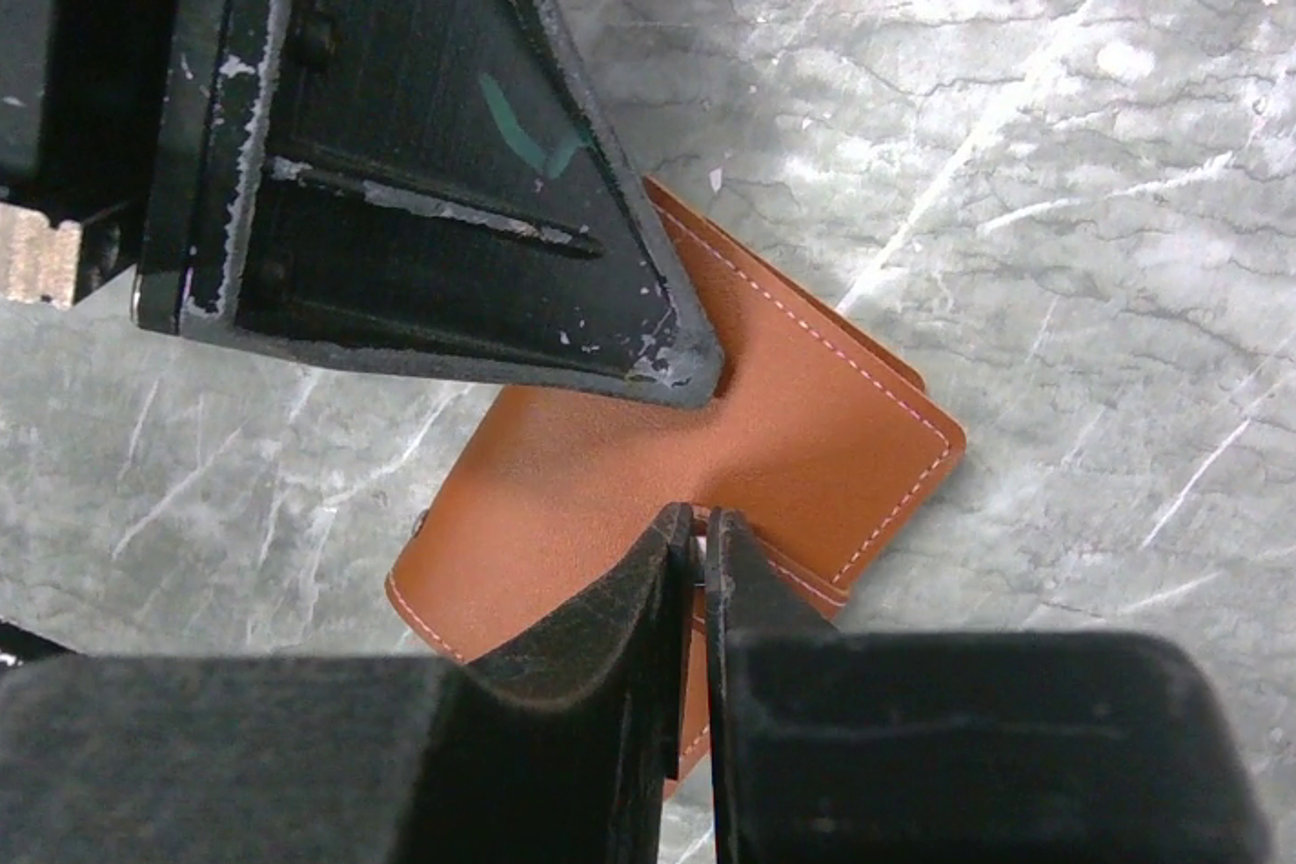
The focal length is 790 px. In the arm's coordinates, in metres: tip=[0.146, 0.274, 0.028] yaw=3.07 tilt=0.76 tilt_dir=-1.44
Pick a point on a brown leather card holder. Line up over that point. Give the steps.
Brown leather card holder: pixel (823, 446)
Going straight down, the gripper lands at: (727, 505)
Error right in the picture ≈ 0.021 m
Error up in the picture ≈ 0.015 m
Picture right, in the arm's axes = (cos(yaw), sin(yaw)) = (cos(3.07), sin(3.07)) = (-0.997, 0.072)
Picture up, in the arm's axes = (-sin(yaw), cos(yaw)) = (-0.072, -0.997)
Move = error right * picture right + error up * picture up = 0.021 * (-0.997, 0.072) + 0.015 * (-0.072, -0.997) = (-0.022, -0.013) m
Target = tip + move = (0.146, 0.274) + (-0.022, -0.013) = (0.124, 0.261) m
Length of the move = sqrt((-0.022)^2 + (-0.013)^2) = 0.026 m
Lined up before the move (within 0.02 m)? 0.026 >= 0.02, so no
